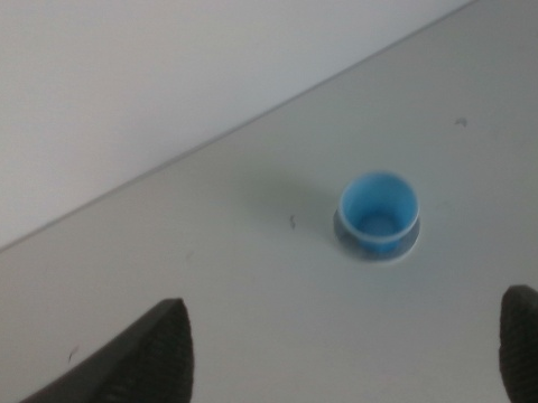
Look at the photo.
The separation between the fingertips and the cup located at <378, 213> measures 42 centimeters.
